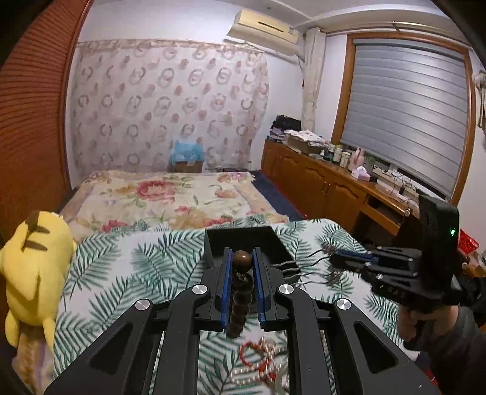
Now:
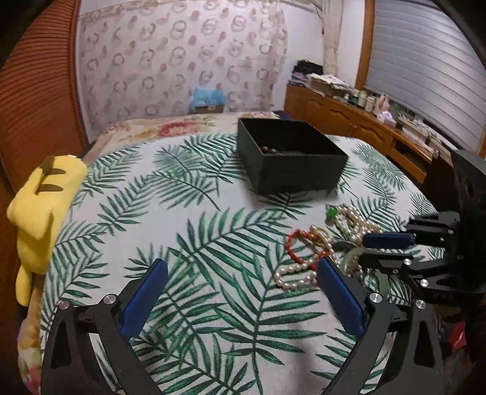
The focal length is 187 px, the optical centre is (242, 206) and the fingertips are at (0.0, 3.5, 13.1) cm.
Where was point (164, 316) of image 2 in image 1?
out of view
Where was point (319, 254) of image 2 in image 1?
[263, 362]
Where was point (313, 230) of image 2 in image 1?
[262, 342]
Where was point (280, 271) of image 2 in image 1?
[234, 372]
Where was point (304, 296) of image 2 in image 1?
[250, 388]
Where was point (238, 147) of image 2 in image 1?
[205, 254]
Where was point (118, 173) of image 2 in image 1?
[101, 269]
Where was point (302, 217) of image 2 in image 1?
[255, 328]
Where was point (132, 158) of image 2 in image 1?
[112, 253]
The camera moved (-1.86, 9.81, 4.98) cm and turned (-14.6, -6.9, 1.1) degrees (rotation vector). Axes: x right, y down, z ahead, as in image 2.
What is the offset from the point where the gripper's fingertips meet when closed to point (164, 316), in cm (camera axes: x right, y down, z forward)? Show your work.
In image 1: out of view, so can't triangulate
Estimated depth ≈ 12.0 cm
Right of the camera ≈ -6.1 cm
Down from the camera ≈ 8.7 cm
From the fingertips = (right, down, depth) - fingertips = (-6.1, 8.7, 12.0) - (0.0, 3.5, 13.1) = (-6.1, 5.2, -1.1) cm
Between the fingers? no
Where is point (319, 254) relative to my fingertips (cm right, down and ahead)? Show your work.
In image 1: (263, 362)
Lens distortion: too large to triangulate
Estimated depth ≈ 17.0 cm
Right of the camera ≈ 7.6 cm
Down from the camera ≈ 4.7 cm
From the fingertips = (right, down, depth) - fingertips = (7.6, 4.7, 17.0) - (0.0, 3.5, 13.1) = (7.6, 1.2, 3.9) cm
Between the fingers? no
